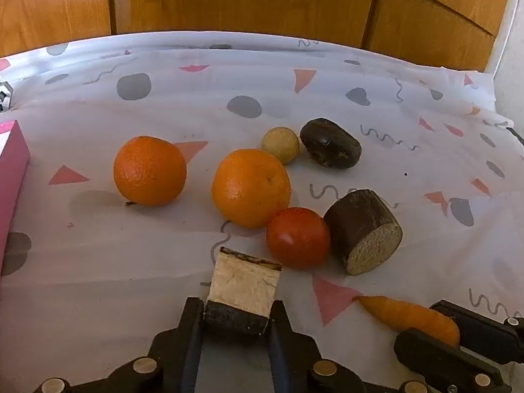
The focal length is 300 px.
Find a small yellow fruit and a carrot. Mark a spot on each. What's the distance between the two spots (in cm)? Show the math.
Small yellow fruit: at (280, 142), depth ≈ 19.2 cm
Carrot: at (401, 316), depth ≈ 11.8 cm
Difference in the image plane ≈ 10.6 cm
Depth difference = 19.2 − 11.8 = 7.4 cm
Distance = √(difference in the image plane² + depth difference²) = √(10.6² + 7.4²) = 12.9 cm
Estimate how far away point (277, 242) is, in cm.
13.3
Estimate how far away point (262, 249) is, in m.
0.147
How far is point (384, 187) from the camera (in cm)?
19.8
